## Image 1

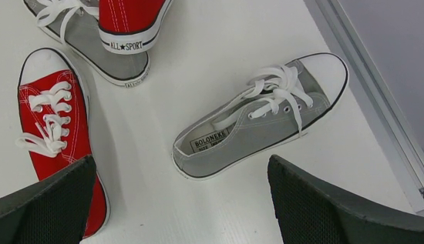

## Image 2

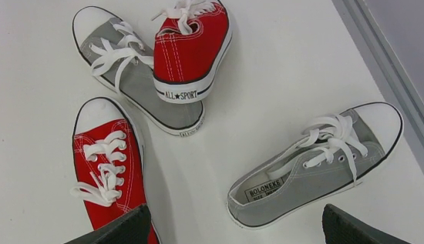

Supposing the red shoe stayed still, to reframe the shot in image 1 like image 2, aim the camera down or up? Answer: Up
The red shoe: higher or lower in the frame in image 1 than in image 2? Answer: Higher
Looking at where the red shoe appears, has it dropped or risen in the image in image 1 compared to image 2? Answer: Risen
